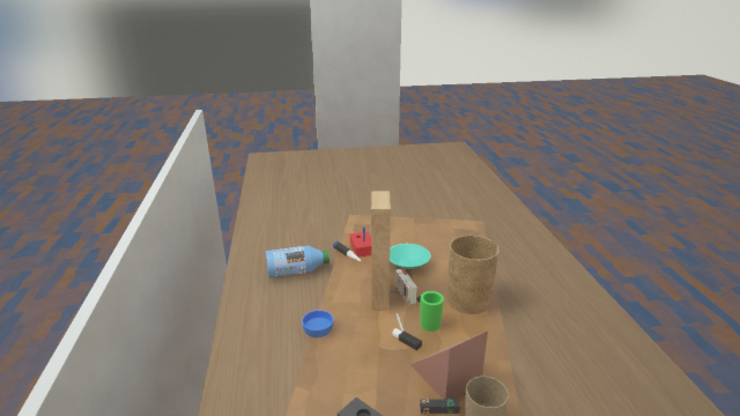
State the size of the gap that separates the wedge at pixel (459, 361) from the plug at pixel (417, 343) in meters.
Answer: ~0.021 m
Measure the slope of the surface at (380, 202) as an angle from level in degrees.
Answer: ~1 deg
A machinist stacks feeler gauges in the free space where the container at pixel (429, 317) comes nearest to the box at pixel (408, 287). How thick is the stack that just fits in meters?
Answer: ~0.050 m
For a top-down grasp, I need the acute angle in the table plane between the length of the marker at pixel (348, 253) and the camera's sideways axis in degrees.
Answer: ~50 deg
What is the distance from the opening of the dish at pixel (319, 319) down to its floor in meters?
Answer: ~0.015 m
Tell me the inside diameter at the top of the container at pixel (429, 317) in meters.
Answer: ~0.032 m
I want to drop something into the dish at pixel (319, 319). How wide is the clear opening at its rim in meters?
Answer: ~0.055 m
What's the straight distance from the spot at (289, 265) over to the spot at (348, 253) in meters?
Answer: ~0.147 m
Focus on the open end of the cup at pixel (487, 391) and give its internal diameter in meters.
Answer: ~0.057 m
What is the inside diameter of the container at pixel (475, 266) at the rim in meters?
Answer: ~0.087 m
